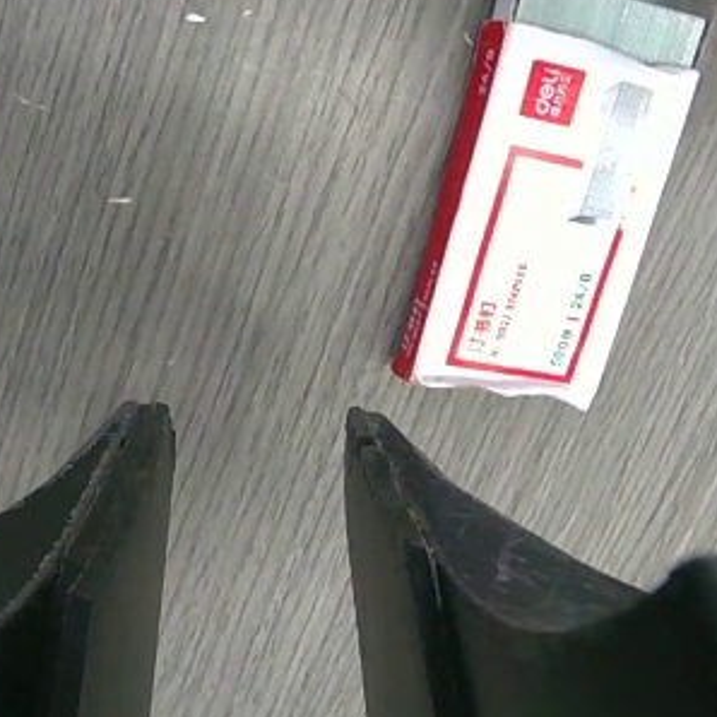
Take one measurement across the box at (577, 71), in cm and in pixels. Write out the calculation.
Physical size: about 4.1 cm
Edges: (477, 42), (689, 104)
Size in pixels = sqrt((689 - 477)^2 + (104 - 42)^2) = 221 px
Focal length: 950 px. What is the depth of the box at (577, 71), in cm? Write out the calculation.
Distance from the camera = focal length * physical size / size in pixels = 950 * 4.1 / 221 = 17.6 cm
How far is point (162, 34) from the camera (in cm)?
16.4
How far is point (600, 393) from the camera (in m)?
0.199
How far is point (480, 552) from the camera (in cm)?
8.8
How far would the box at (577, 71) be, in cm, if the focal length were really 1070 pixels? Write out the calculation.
Distance from the camera = focal length * physical size / size in pixels = 1070 * 4.1 / 221 = 19.9 cm
